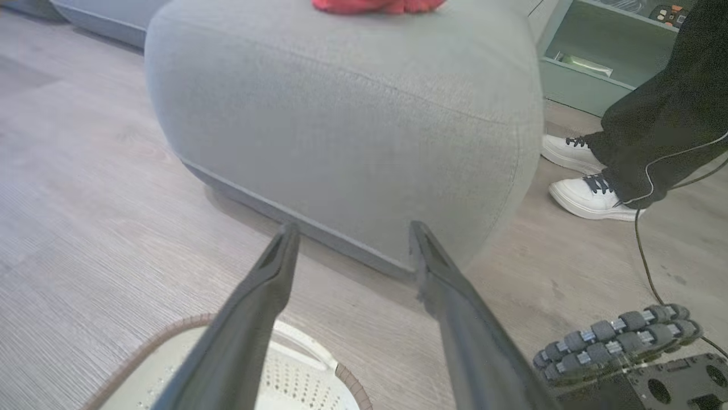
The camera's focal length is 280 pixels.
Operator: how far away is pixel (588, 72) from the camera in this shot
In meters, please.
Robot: Approximately 1.246 m.
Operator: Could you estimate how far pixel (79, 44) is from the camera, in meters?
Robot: Approximately 0.978 m.
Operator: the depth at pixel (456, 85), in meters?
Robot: Approximately 0.276 m.
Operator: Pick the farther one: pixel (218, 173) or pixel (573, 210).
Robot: Pixel (573, 210).
